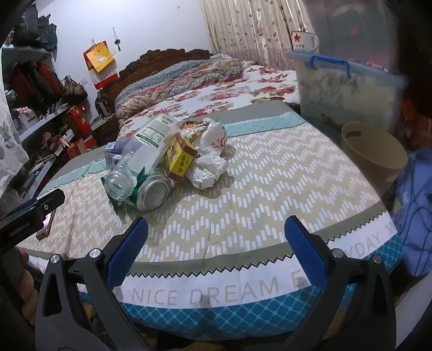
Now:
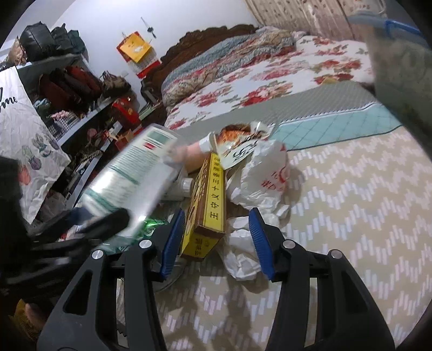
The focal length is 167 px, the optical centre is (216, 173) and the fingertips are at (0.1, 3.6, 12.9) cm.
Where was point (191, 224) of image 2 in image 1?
[178, 153]
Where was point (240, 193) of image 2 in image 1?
[200, 147]
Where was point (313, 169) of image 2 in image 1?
[240, 144]
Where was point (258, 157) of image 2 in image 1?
[211, 127]
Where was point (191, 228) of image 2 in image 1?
[179, 152]
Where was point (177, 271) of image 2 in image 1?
[163, 192]
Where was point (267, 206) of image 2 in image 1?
[215, 153]
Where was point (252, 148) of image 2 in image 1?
[206, 126]
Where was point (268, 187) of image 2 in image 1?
[214, 146]
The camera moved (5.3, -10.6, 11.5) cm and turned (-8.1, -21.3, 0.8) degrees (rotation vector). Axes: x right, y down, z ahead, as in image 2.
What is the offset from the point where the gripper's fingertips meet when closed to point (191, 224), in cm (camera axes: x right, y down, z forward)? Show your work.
Match in image 1: (178, 153)
Lens distortion: small
Corrected for the turn = (178, 153) rotated by (8.1, 21.3, -0.8) degrees = (240, 129)
Disparity in y = 129 - 224 = -95 px
Pixels from centre = 129 - 173 = -44 px
Depth = (focal length * move down - pixels from centre * move ahead) / disparity = (167 * (-10.6) - (-44) * 11.5) / (-95) = (-1770.2 - (-506)) / (-95) = -1264.2 / (-95) = 13.3 cm
Right of the camera = (x - centre x) * depth / focal length = (191 - 216) * 13.3 / 167 = -2.0 cm
Down from the camera = (y - centre y) * depth / focal length = (224 - 173) * 13.3 / 167 = 4.1 cm
From the fingertips = (right, down, depth) - fingertips = (-2.0, 4.1, 13.3) - (0.1, 3.6, 12.9) = (-2.1, 0.5, 0.4) cm
Would closing now pinch that exact spot? maybe
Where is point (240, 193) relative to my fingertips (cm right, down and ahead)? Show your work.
Match in image 1: (200, 147)
Lens distortion: small
Corrected for the turn = (200, 147) rotated by (8.1, 21.3, -0.8) degrees = (263, 120)
Disparity in y = 120 - 193 = -73 px
Pixels from centre = 120 - 173 = -53 px
Depth = (focal length * move down - pixels from centre * move ahead) / disparity = (167 * (-10.6) - (-53) * 11.5) / (-73) = (-1770.2 - (-609.5)) / (-73) = -1160.7 / (-73) = 15.9 cm
Right of the camera = (x - centre x) * depth / focal length = (240 - 216) * 15.9 / 167 = 2.3 cm
Down from the camera = (y - centre y) * depth / focal length = (193 - 173) * 15.9 / 167 = 1.9 cm
From the fingertips = (right, down, depth) - fingertips = (2.3, 1.9, 15.9) - (0.1, 3.6, 12.9) = (2.2, -1.7, 3.0) cm
Would closing now pinch that exact spot? no
